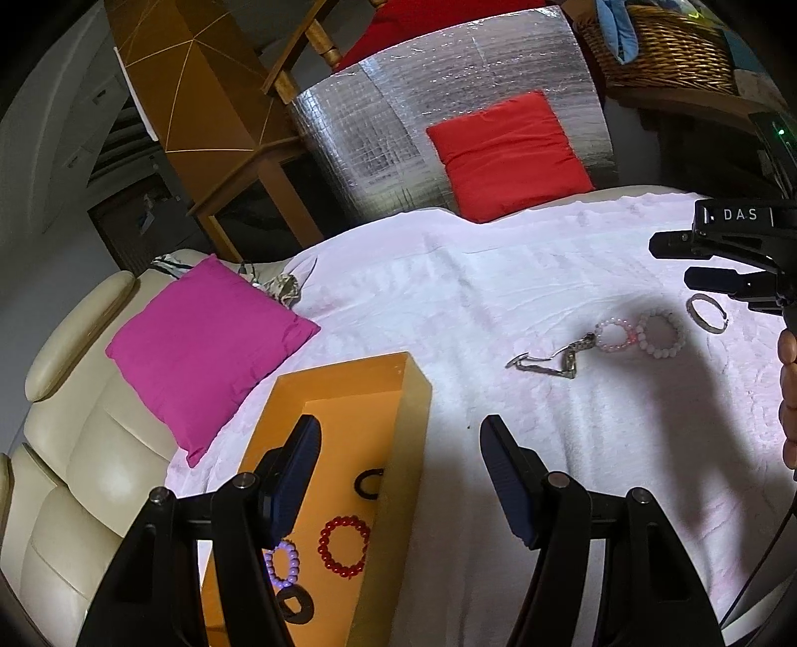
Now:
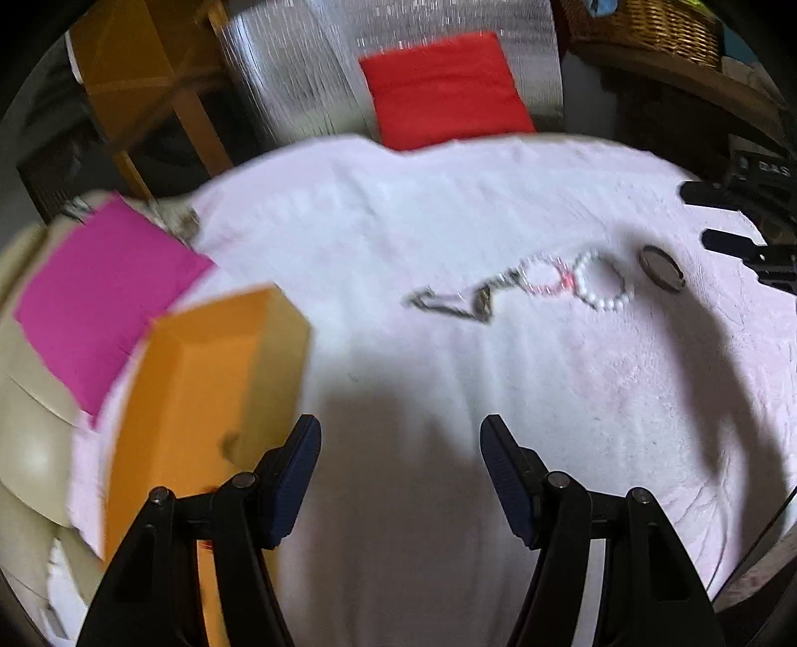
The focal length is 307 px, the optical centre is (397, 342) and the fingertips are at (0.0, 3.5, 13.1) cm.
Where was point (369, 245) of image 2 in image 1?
[470, 315]
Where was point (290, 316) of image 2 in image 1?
[418, 378]
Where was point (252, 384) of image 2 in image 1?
[391, 436]
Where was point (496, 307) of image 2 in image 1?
[579, 364]
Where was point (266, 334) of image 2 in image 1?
[402, 393]
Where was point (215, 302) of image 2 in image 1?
[343, 362]
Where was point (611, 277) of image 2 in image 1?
[666, 329]
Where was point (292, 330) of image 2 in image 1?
[420, 389]
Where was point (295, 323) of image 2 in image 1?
[422, 384]
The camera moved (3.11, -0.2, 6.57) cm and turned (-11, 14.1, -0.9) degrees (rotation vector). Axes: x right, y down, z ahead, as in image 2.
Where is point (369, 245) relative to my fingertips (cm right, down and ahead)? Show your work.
In image 1: (470, 315)
Lens distortion: too large to triangulate
Estimated depth ~ 34.0 cm
Right of the camera ~ -3.3 cm
Down from the camera ~ -11.1 cm
From the fingertips = (right, down, depth) - fingertips = (-3.3, -11.1, 34.0) - (0.0, 3.5, 13.1) = (-3.3, -14.6, 20.9) cm
Between the fingers? no
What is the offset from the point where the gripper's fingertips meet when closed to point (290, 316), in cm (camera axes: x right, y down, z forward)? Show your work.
In image 1: (418, 378)
Lens distortion: too large to triangulate
Estimated depth ~ 23.1 cm
Right of the camera ~ -8.5 cm
Down from the camera ~ -2.0 cm
From the fingertips = (right, down, depth) - fingertips = (-8.5, -2.0, 23.1) - (0.0, 3.5, 13.1) = (-8.5, -5.5, 10.0) cm
Between the fingers? no
